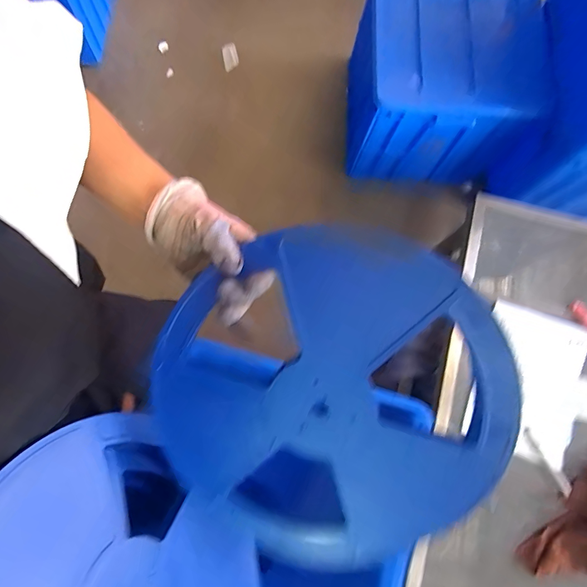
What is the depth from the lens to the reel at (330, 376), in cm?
35.1
